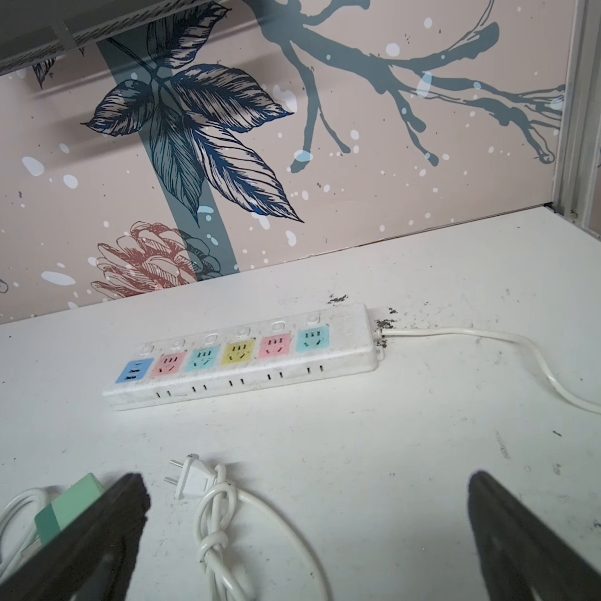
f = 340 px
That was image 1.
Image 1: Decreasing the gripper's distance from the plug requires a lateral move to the left.
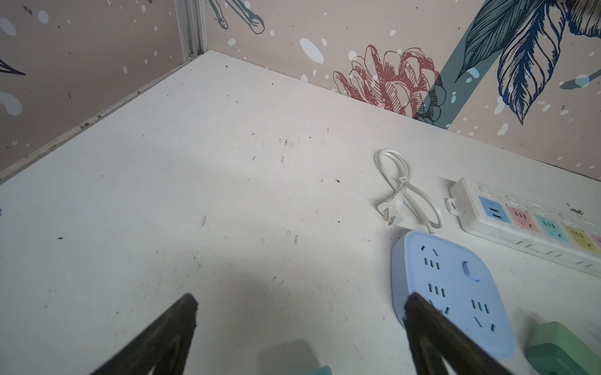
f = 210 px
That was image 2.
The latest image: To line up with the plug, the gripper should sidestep right.
